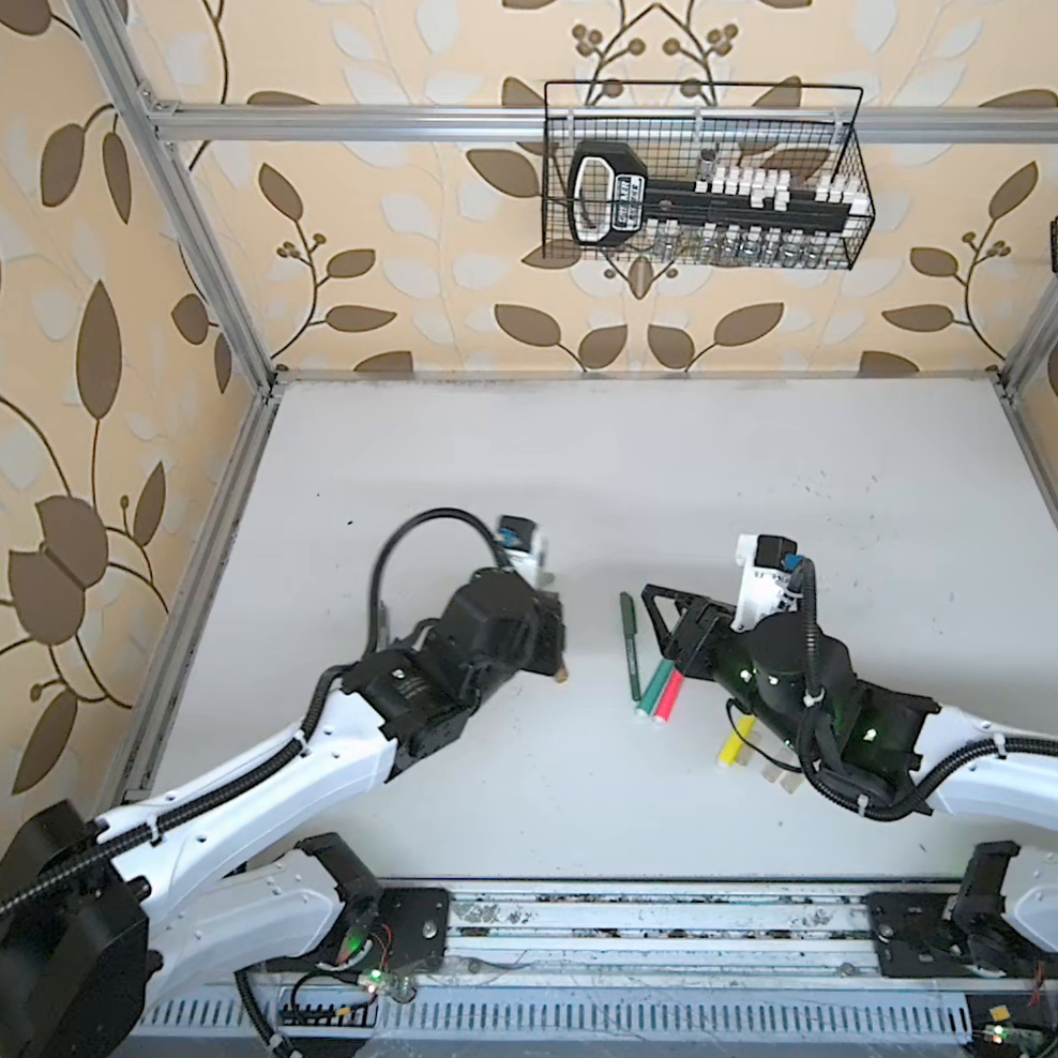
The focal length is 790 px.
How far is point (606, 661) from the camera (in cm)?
93.3
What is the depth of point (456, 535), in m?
0.732
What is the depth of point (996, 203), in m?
1.031
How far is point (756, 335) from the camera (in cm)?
121.0
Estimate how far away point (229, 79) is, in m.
0.915
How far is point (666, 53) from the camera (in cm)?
88.7
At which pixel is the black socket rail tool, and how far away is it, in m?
(731, 215), 0.844 m
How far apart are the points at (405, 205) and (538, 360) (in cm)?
31.9
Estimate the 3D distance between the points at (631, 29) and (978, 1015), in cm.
103.2
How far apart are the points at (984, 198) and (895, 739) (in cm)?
75.7
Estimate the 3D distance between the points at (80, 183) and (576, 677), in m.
0.770
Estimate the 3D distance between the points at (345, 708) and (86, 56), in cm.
78.3
